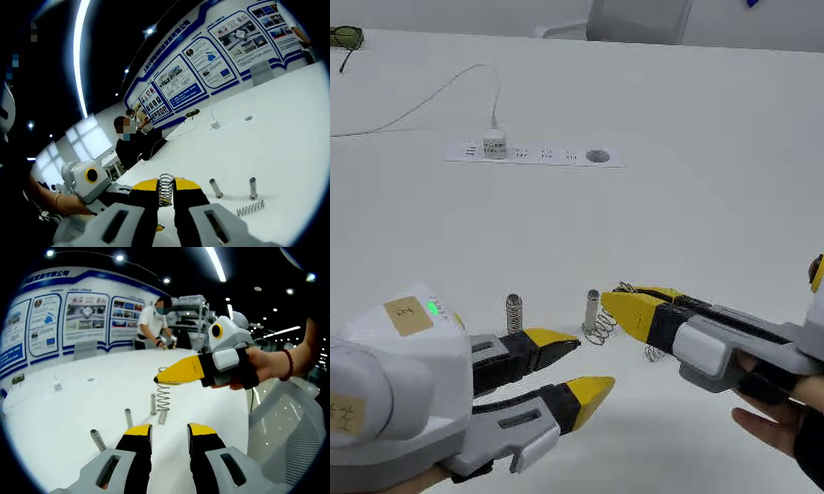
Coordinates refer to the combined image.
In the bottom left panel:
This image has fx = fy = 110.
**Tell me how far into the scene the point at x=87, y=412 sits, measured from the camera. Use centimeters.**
About 22.4 centimeters

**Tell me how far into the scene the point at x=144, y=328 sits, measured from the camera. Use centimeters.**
About 138.7 centimeters

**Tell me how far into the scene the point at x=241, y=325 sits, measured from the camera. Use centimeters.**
About 14.7 centimeters

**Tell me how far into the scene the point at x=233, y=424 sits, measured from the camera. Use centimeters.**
About 22.3 centimeters

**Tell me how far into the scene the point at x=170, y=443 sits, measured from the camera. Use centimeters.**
About 18.1 centimeters

